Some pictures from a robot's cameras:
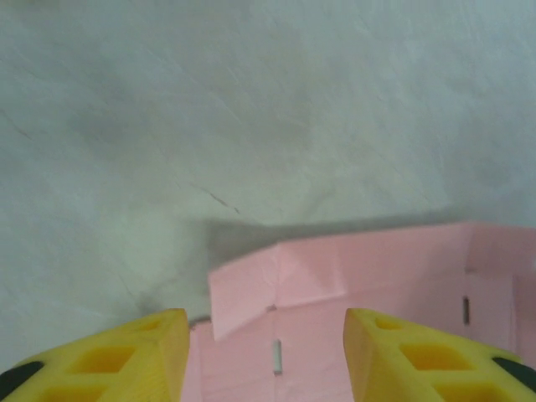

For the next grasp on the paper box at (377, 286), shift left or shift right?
right
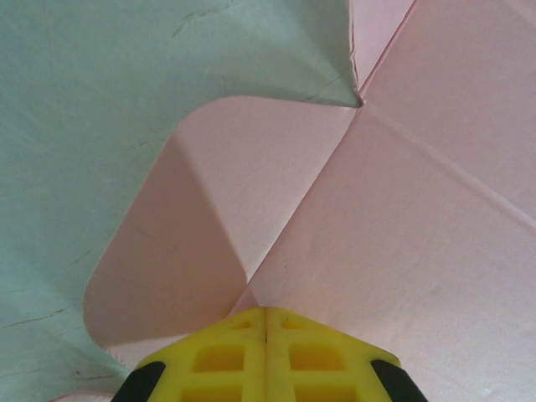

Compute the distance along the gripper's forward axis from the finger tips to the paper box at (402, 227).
1.2 cm
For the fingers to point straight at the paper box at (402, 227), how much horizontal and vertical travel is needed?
right 3.9 cm, up 2.5 cm
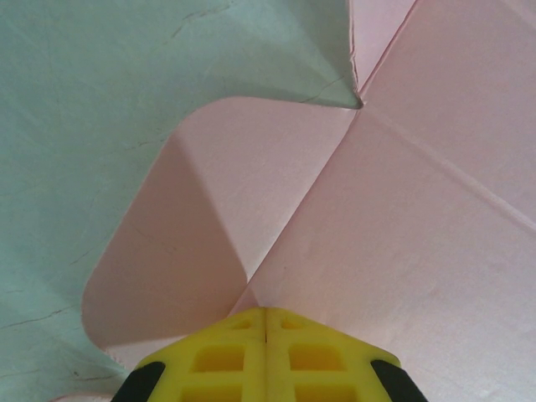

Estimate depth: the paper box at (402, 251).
9.4 cm
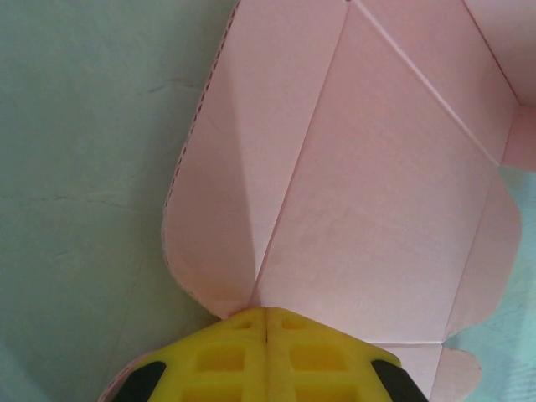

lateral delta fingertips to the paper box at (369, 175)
right 3.7 cm
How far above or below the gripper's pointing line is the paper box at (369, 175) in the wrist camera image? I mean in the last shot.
up 3.0 cm
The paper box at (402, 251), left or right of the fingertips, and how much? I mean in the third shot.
right 3.9 cm
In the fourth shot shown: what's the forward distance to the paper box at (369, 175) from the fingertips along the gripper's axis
4.0 cm
